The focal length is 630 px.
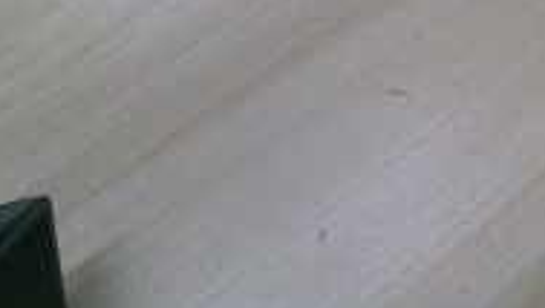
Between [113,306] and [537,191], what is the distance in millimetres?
74

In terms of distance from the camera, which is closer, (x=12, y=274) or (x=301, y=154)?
(x=12, y=274)

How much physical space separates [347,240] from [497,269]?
2.5cm

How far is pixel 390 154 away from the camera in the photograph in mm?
112

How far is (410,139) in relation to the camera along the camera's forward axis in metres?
0.113

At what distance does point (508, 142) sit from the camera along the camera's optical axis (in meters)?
0.112

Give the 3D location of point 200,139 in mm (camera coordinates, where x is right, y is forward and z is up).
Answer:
(-13, 115, 3)

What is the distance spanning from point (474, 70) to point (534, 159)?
0.021 m

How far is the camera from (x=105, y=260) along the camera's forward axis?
0.105m

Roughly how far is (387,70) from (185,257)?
5.2cm

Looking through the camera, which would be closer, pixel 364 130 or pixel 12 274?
pixel 12 274

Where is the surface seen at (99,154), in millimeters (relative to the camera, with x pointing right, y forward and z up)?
(-31, 115, 0)

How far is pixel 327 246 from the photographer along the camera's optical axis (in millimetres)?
104

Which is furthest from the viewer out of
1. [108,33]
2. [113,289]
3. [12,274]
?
[108,33]

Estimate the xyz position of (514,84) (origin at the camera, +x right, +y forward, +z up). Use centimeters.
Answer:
(4.6, 11.8, 1.3)

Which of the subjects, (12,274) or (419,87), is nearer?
(12,274)

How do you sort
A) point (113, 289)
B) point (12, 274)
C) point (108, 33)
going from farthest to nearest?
point (108, 33), point (113, 289), point (12, 274)

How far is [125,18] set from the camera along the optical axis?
0.129m

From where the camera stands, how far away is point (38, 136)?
11.7 cm

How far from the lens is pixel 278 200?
10.9 cm

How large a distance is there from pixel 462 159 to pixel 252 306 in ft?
0.149

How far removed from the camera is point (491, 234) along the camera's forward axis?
0.104 m
